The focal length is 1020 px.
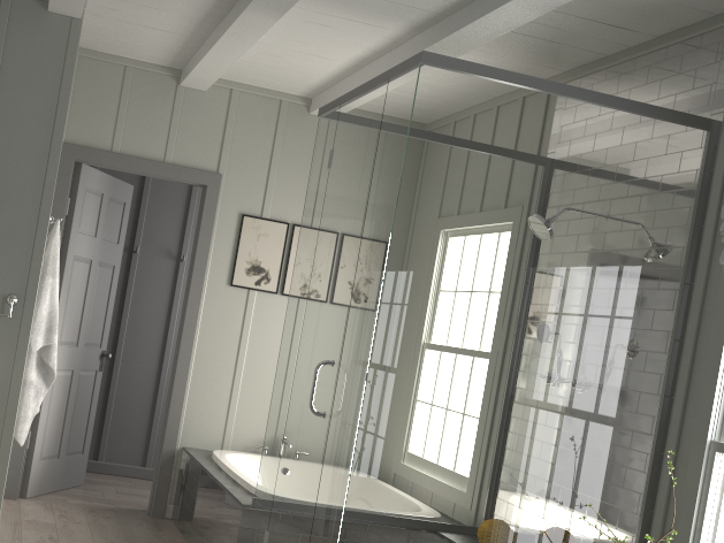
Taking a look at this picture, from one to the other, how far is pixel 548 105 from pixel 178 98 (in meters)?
3.05

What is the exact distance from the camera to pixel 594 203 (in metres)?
3.93

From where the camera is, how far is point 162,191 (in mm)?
7550

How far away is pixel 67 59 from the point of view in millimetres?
5073

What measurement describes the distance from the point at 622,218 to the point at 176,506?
3.45 m

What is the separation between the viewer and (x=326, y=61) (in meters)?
5.65

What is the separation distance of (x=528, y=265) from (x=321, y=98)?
2.85 metres

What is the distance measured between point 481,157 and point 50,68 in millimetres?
2443

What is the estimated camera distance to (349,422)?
3.71 meters

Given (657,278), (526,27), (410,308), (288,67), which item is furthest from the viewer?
(288,67)

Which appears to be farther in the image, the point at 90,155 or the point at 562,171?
the point at 90,155

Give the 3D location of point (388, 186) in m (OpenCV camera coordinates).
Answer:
(0.09, -0.31, 3.78)

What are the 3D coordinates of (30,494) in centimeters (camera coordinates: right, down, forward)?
(-204, 137, 603)

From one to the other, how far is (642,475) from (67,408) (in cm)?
379

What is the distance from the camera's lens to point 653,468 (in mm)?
3993

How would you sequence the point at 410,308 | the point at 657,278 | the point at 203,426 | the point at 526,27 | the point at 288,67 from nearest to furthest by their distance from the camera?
1. the point at 410,308
2. the point at 657,278
3. the point at 526,27
4. the point at 288,67
5. the point at 203,426

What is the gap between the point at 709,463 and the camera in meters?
3.75

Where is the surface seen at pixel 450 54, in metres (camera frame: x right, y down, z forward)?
(0.40, -1.00, 4.86)

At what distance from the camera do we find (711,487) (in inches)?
147

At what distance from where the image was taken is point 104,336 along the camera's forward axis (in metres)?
6.78

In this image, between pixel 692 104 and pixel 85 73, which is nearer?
pixel 692 104

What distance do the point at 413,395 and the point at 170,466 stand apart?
299 cm

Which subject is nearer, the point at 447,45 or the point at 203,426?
the point at 447,45
